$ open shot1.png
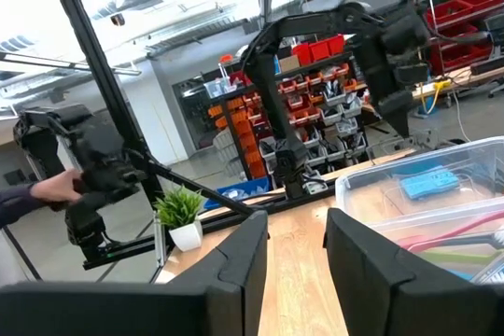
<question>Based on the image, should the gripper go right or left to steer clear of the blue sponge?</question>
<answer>left</answer>
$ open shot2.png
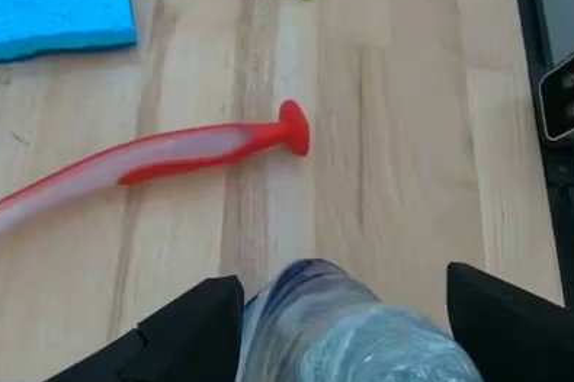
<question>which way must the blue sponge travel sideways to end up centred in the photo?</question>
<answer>right</answer>
